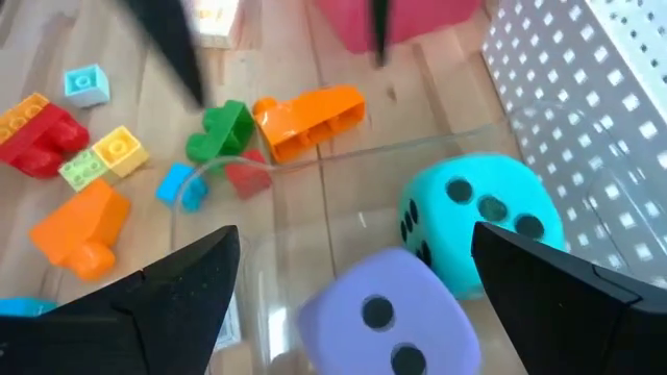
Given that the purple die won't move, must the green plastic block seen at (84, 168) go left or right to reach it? right
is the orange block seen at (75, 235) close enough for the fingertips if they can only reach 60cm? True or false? true
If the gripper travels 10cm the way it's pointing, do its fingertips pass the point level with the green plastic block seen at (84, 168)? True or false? false
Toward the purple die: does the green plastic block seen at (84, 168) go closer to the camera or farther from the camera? closer
